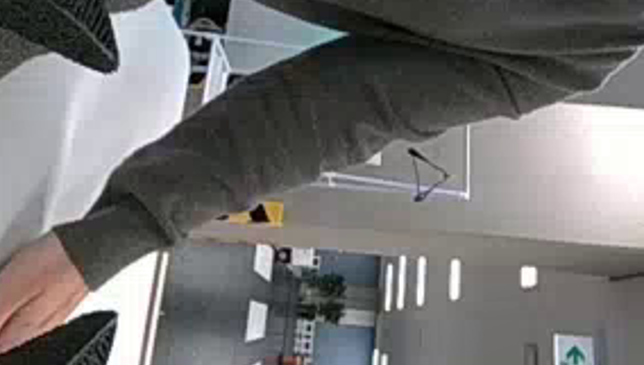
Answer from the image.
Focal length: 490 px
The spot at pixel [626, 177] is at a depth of 224 cm.
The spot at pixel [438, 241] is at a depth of 240 cm.
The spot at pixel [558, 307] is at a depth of 354 cm.
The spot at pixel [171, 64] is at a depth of 65 cm.
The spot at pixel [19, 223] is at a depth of 36 cm.
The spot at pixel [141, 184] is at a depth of 40 cm.
